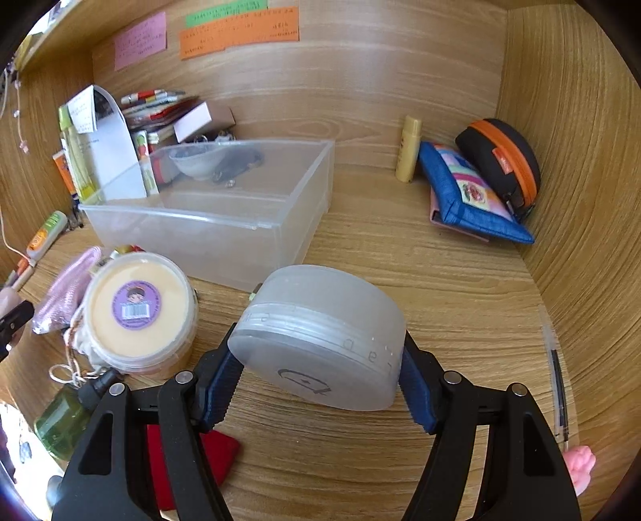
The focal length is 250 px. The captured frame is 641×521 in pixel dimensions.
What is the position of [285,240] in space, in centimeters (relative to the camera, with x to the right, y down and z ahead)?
(-1.9, -1.6, 14.8)

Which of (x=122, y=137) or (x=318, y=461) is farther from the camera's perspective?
(x=122, y=137)

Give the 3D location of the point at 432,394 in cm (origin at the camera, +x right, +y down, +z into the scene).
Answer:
(3.7, 4.1, 6.5)

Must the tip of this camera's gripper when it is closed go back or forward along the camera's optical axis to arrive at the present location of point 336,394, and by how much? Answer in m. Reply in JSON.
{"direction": "back", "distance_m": 0.037}

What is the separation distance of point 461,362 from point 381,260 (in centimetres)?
11.7

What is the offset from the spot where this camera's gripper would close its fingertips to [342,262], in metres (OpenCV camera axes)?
(0.022, -0.040, 0.094)

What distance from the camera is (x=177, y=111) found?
28.6cm

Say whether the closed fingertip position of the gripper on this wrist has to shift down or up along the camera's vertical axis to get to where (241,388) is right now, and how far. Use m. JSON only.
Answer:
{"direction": "down", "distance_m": 0.041}

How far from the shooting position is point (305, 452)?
0.113 metres

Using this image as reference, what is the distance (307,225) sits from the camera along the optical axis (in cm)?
20.3

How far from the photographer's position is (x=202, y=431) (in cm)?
5.7

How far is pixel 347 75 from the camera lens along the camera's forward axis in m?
0.283

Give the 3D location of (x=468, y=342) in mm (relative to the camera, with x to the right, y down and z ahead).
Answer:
(120, 59, 161)

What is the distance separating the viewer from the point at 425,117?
30.5 cm

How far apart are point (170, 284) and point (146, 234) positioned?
101 millimetres

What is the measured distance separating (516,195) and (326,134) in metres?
0.287

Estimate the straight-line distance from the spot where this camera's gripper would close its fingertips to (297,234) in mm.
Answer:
76

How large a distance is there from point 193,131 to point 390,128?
0.298 metres

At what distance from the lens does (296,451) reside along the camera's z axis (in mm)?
112

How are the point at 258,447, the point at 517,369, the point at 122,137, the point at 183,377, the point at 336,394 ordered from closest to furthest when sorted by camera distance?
the point at 183,377 < the point at 336,394 < the point at 258,447 < the point at 517,369 < the point at 122,137

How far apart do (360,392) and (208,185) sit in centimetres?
34.6

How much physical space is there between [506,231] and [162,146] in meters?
0.464

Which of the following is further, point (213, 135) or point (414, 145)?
point (213, 135)

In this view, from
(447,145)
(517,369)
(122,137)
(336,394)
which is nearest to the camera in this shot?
(336,394)

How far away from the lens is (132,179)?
246mm

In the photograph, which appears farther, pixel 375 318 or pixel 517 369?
pixel 517 369

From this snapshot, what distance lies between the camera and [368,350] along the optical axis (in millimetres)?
74
